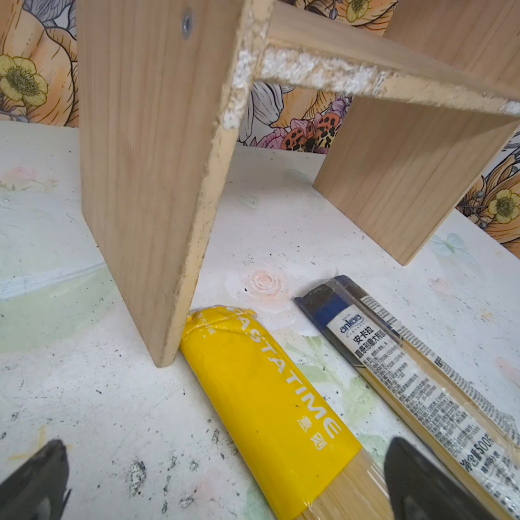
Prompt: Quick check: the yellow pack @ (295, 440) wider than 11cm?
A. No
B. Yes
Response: A

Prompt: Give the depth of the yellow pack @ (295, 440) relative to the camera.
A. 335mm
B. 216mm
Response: B

